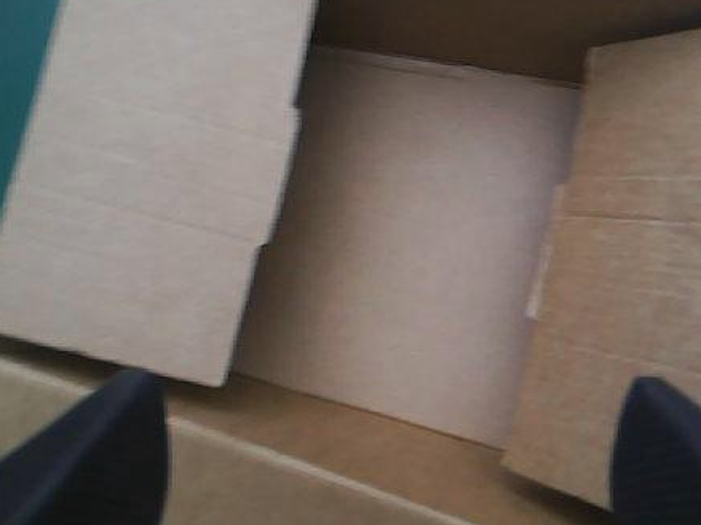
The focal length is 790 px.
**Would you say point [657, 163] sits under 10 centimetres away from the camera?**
no

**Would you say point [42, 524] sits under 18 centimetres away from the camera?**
yes

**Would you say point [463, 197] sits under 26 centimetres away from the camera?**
no

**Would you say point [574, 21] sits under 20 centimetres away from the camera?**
no

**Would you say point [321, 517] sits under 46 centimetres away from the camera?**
yes

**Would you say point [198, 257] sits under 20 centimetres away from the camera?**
no

